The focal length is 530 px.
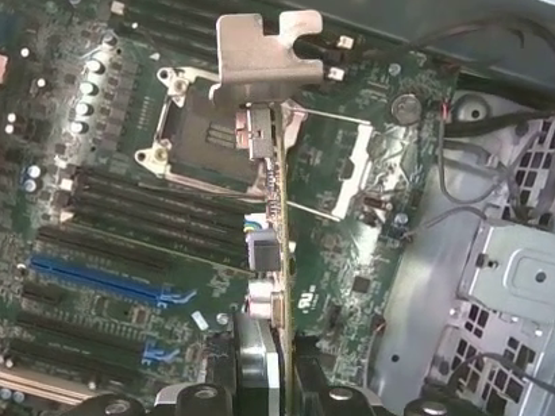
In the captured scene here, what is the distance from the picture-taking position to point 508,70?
34.6cm

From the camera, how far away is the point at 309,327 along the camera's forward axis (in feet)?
1.23

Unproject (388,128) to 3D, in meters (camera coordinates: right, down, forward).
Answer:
(0.074, -0.053, 0.364)

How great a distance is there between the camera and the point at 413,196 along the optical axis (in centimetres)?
37.1

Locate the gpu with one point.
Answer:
[272, 226]

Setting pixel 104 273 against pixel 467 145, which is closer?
pixel 104 273

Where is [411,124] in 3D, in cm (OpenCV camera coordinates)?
(8.9, -5.6, 36.4)

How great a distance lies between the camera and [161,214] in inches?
13.80

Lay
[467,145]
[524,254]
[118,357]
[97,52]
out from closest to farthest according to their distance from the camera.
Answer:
[524,254], [97,52], [118,357], [467,145]

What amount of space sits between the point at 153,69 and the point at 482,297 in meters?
0.24

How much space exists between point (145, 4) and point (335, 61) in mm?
128

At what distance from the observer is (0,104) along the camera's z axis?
0.33m

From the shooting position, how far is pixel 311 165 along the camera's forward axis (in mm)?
362

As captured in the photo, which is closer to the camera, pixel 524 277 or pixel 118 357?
pixel 524 277

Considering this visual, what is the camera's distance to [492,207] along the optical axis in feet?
1.27

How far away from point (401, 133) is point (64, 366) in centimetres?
28.0

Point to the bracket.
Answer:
(269, 52)

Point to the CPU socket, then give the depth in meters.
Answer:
(205, 130), 0.349 meters

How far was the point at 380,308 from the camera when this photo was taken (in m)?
0.38

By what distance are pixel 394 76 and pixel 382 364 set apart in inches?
8.05

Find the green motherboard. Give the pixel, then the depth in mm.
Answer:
[353,261], 373 mm
